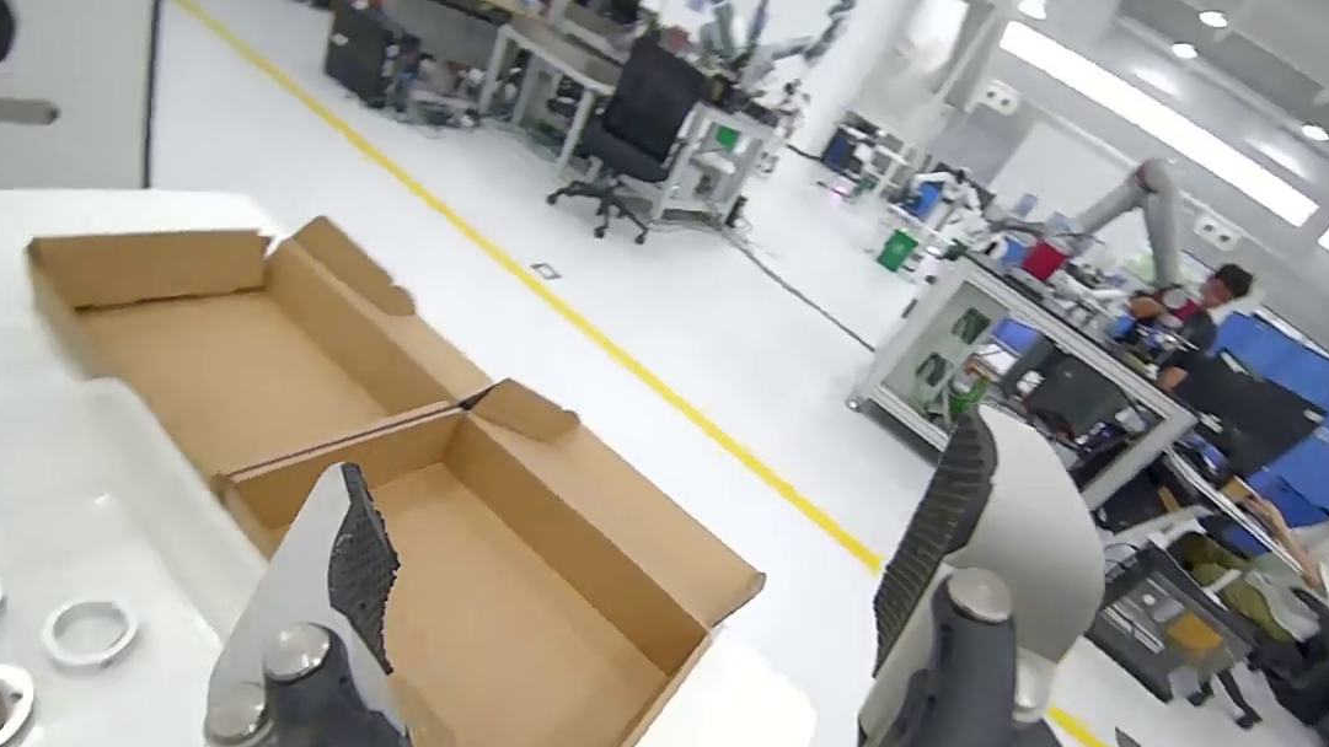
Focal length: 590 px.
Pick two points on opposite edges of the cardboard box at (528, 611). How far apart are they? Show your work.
True size ≈ 33.6 cm
Endpoints: (332, 443), (651, 716)
Apparent size = √((651 - 332)² + (716 - 443)²) = 420 px
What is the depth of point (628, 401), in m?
2.23
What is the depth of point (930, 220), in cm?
598.5
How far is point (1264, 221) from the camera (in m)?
4.61
